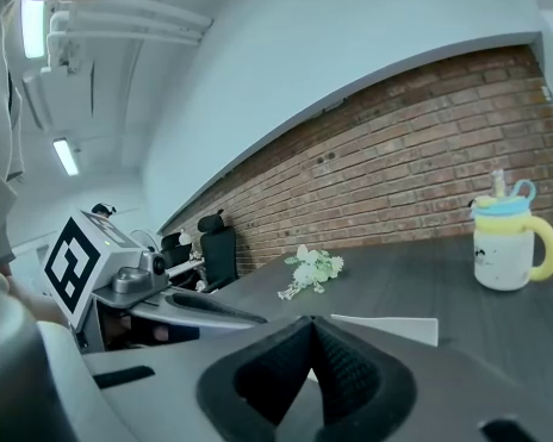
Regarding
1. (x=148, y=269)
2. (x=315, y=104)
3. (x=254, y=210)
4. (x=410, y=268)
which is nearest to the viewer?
(x=148, y=269)

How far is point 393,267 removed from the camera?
0.418 m

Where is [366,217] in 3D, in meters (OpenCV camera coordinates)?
(0.425, -0.021, 0.787)

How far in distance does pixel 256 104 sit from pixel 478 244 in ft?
3.709

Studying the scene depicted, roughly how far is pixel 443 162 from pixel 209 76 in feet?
5.410

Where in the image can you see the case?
[387, 327]

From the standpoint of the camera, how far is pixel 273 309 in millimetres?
447

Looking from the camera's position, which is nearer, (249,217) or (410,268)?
(410,268)

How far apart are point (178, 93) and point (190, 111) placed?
17.70 inches

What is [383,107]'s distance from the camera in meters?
0.617

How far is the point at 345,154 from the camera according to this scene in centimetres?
79.4

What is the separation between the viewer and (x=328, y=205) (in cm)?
92.3

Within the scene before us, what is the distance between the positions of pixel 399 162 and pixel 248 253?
51.67 inches

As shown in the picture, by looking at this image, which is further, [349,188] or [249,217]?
[249,217]

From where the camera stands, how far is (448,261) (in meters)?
0.317

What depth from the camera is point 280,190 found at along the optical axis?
1.135m

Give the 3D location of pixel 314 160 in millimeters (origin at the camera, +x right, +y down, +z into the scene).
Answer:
(192, -325, 920)

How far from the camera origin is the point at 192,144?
159.4 cm
